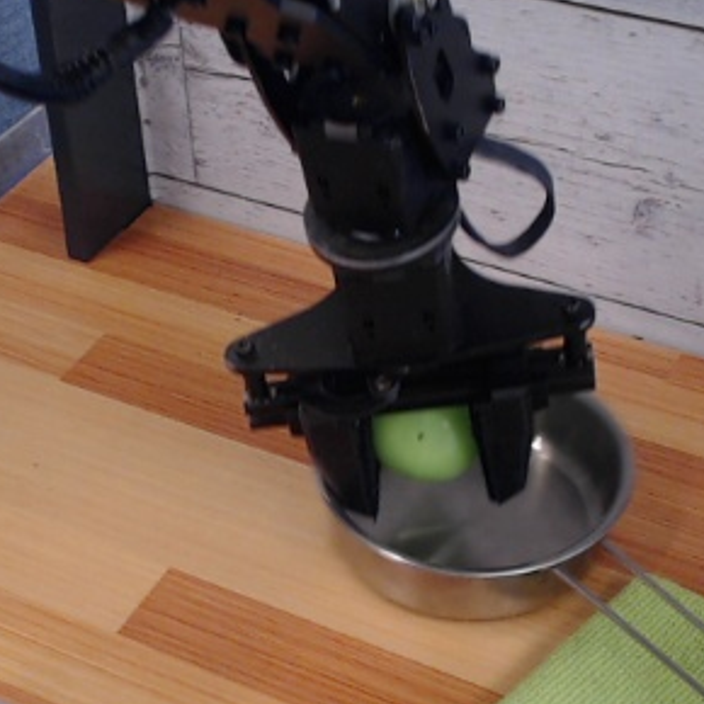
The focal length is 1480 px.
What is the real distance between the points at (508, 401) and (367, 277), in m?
0.059
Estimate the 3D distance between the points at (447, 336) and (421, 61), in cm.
9.1
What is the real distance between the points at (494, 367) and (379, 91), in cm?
9.4
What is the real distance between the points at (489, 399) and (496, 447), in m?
0.020
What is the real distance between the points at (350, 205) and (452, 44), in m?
0.047
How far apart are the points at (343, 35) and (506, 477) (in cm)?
17.6
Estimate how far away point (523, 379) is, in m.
0.409
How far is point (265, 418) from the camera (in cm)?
42.8
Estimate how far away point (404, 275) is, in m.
0.375
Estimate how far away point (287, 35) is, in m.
0.298
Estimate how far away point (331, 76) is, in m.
0.352
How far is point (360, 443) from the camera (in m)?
0.438
